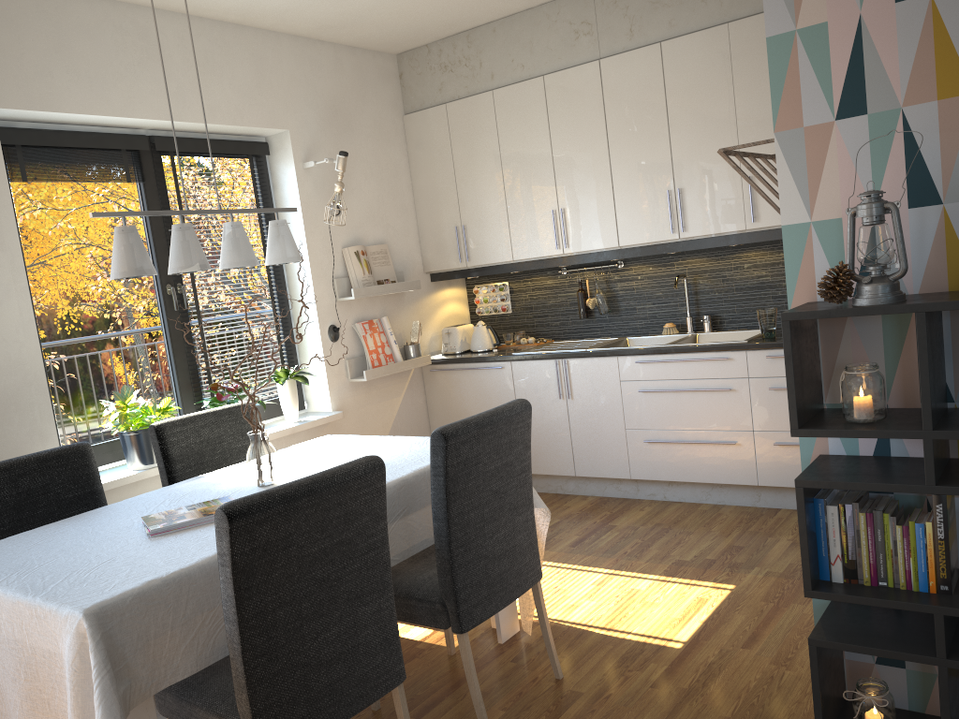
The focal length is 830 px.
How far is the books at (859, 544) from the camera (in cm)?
204.0
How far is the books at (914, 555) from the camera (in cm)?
196.3
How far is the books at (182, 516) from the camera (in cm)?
249.2
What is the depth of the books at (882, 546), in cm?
201.4
